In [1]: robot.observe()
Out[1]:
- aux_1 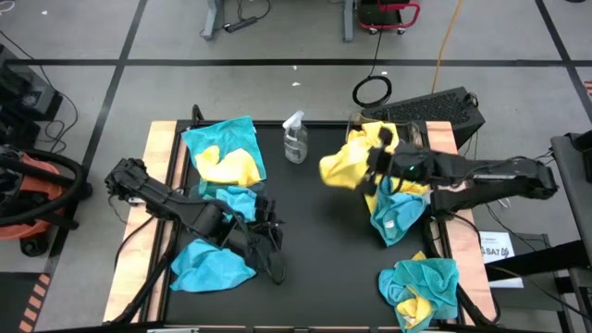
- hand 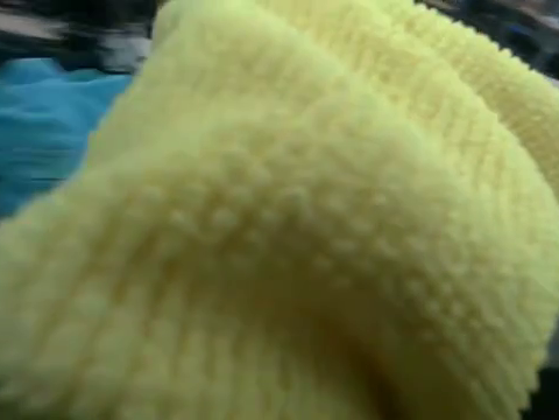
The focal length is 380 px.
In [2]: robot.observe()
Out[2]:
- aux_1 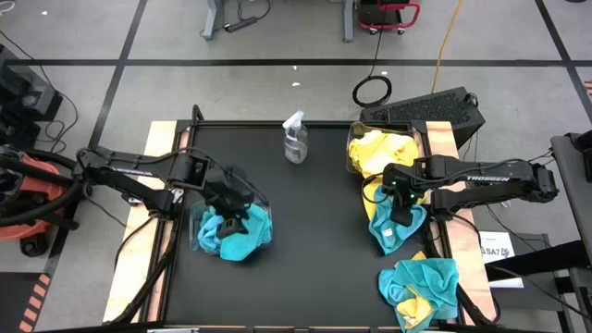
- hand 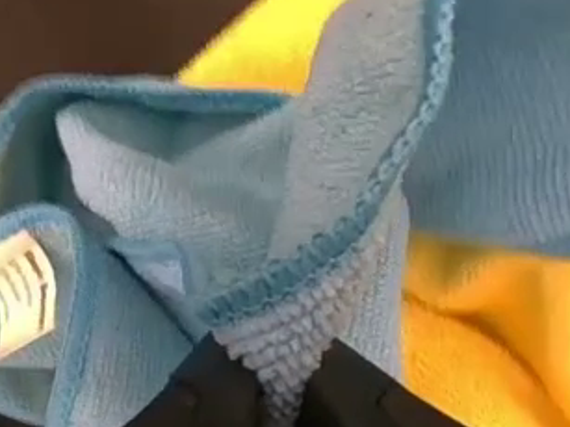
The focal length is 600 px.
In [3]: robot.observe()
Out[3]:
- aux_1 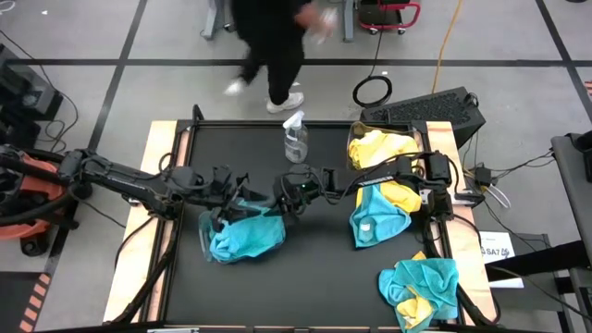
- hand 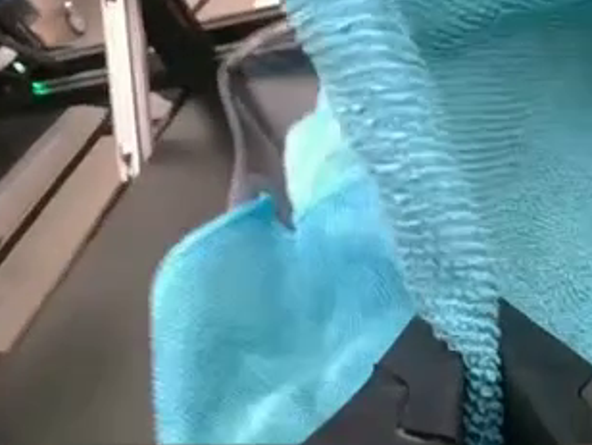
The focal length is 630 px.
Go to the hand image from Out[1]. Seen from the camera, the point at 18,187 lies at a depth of 37.2 cm.
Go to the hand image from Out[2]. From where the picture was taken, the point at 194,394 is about 6.9 cm away.
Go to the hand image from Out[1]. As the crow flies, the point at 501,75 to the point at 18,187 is 41.6 cm.
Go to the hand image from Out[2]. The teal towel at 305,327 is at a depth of 8.7 cm.
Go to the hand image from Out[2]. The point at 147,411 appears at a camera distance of 6.4 cm.
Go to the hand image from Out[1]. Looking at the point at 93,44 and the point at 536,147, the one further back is the point at 93,44.
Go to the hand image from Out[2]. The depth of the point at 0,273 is 14.8 cm.
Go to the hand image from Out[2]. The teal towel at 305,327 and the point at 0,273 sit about 9.8 cm from each other.
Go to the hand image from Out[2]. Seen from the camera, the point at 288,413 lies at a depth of 8.7 cm.
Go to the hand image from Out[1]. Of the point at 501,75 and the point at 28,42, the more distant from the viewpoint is the point at 28,42.
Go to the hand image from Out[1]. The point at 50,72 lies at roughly 39.9 cm from the camera.
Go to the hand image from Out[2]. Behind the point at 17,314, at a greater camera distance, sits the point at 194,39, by 3.4 cm.
